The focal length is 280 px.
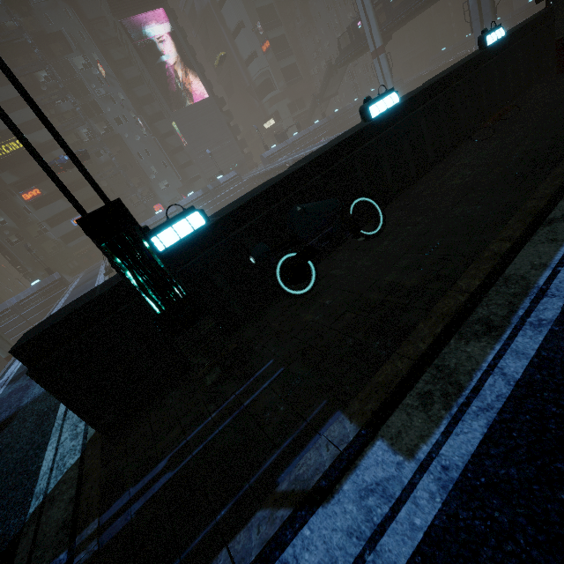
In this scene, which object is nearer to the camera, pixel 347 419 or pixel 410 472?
pixel 410 472

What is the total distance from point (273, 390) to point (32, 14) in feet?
218

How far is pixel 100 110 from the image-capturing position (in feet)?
154

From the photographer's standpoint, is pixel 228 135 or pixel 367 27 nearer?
pixel 367 27

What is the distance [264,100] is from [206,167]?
30.7 meters

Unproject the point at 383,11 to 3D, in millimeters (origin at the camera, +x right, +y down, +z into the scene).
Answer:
(16299, -43392, 45156)

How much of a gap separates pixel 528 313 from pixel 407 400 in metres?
1.61

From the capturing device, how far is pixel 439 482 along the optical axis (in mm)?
2174

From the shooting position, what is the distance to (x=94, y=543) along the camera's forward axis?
3.12 m

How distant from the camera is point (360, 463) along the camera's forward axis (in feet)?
8.45

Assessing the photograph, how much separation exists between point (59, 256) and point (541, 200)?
194 ft

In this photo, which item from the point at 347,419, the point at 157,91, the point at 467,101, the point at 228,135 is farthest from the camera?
the point at 228,135

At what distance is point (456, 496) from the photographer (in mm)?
2061

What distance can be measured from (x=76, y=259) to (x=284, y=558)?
190 ft

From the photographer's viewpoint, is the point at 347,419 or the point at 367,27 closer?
the point at 347,419

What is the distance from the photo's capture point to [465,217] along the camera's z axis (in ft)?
16.9

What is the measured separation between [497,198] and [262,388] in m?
5.32

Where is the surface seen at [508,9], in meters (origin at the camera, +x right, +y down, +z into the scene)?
(60.72, -73.26, 75.75)

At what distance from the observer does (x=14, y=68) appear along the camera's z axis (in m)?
39.9

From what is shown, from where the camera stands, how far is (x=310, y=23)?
74.2 metres

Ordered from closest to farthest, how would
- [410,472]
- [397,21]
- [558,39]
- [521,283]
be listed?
1. [410,472]
2. [521,283]
3. [558,39]
4. [397,21]

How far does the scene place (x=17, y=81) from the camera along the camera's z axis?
3.11 meters

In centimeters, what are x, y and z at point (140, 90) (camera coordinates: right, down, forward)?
(-2544, -3447, 5072)
